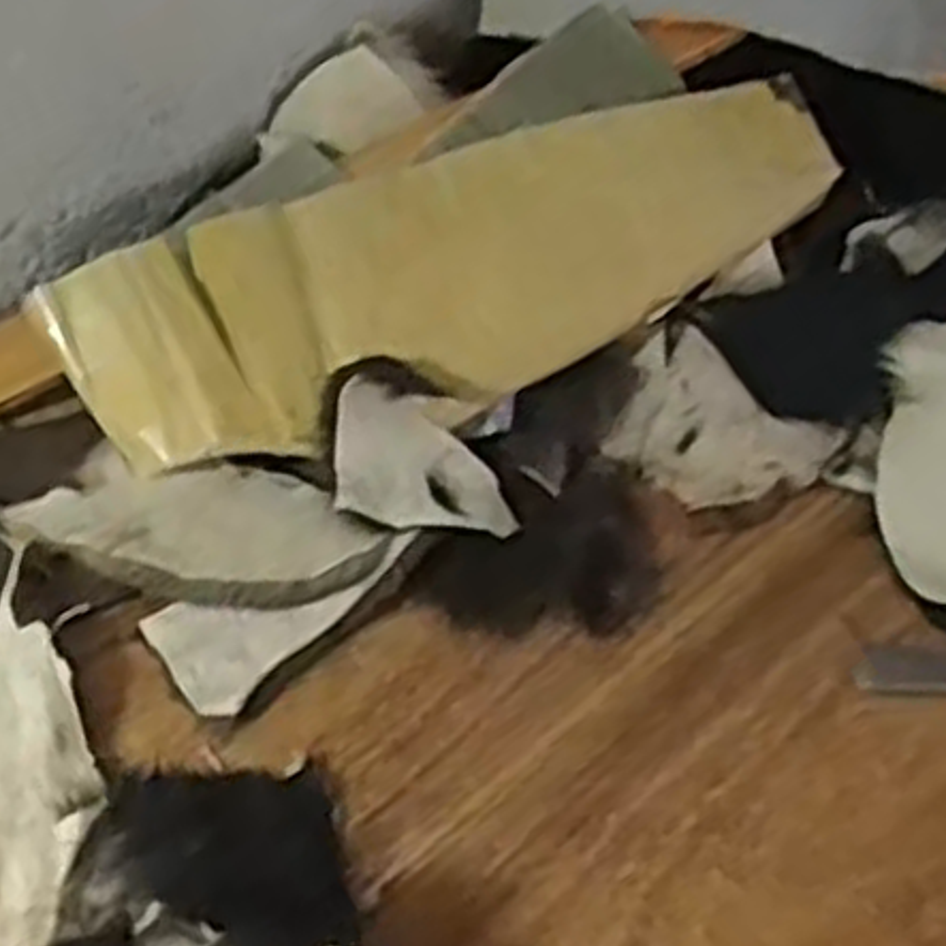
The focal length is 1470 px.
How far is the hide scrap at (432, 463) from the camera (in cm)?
68.1
